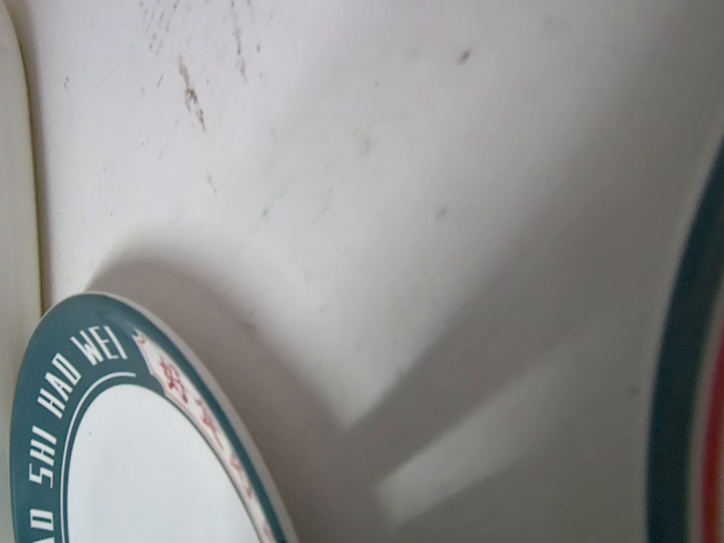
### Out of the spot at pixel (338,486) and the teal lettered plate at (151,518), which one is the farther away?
the teal lettered plate at (151,518)

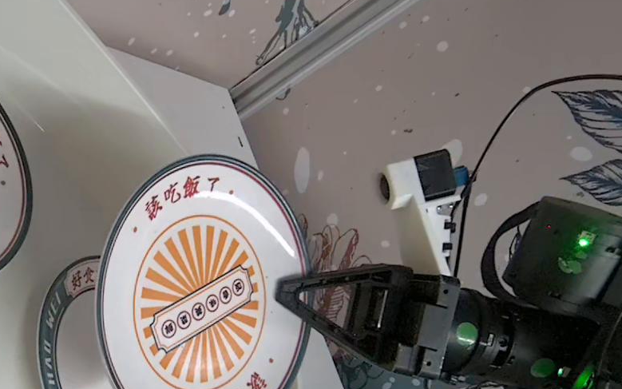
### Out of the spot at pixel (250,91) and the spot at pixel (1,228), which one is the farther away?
the spot at pixel (250,91)

